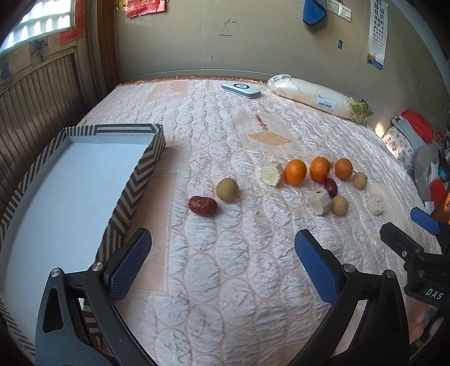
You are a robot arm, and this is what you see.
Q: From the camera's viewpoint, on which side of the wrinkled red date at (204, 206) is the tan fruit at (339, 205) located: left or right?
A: right
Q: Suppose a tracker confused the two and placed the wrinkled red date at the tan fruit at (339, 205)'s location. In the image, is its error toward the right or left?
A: right
